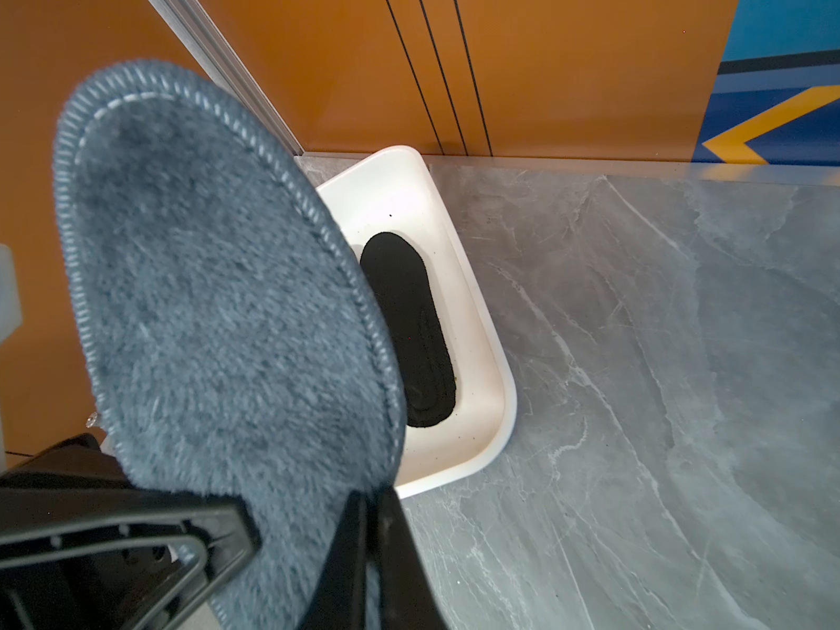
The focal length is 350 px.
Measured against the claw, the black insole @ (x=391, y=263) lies right.
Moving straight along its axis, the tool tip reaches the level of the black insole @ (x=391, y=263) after 337mm.
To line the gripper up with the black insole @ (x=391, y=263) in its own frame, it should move 20mm to the right and 56mm down.
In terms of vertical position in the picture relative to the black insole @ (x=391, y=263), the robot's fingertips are further down.
